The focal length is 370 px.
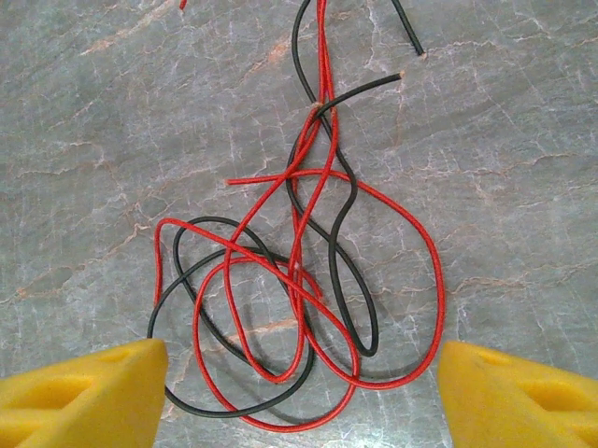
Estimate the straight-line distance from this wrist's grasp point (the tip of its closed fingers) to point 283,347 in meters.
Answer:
0.115

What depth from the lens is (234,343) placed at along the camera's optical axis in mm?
214

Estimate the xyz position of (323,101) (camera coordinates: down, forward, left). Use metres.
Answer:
(-0.070, 0.214, -0.012)

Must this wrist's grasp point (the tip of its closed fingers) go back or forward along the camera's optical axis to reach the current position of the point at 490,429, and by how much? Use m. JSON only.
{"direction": "back", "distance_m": 0.024}

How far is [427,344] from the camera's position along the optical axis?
0.177 metres

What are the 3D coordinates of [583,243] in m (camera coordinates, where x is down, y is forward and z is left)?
(0.010, 0.160, -0.124)

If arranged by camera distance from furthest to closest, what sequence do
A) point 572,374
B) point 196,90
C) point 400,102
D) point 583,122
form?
1. point 196,90
2. point 400,102
3. point 583,122
4. point 572,374

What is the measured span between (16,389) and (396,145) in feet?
0.594

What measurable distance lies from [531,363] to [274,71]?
210 mm

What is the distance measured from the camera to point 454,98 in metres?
0.189

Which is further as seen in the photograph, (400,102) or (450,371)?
(400,102)

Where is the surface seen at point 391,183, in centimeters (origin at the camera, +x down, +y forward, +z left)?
(-2.0, 19.5, -4.7)

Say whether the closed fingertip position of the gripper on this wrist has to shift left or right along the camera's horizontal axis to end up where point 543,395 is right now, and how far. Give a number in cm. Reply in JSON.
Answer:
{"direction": "right", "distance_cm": 4.7}

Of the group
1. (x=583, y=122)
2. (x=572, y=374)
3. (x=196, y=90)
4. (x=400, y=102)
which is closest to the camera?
(x=572, y=374)

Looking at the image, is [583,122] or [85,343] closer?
[583,122]

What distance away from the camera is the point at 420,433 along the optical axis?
0.172 metres

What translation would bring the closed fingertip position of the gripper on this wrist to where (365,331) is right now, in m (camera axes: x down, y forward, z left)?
(0.022, 0.095, -0.032)

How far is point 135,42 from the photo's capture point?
0.281m

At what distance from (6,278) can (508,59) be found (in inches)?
15.18

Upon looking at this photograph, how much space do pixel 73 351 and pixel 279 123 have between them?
21.6 centimetres

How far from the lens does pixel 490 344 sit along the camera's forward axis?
167 mm

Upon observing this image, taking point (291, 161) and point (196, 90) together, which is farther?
point (196, 90)

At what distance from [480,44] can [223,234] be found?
178 mm

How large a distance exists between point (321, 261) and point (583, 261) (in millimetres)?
121

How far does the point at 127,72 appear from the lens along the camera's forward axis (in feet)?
0.917

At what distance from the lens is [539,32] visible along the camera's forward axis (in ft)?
0.588

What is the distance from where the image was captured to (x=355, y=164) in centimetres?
20.3
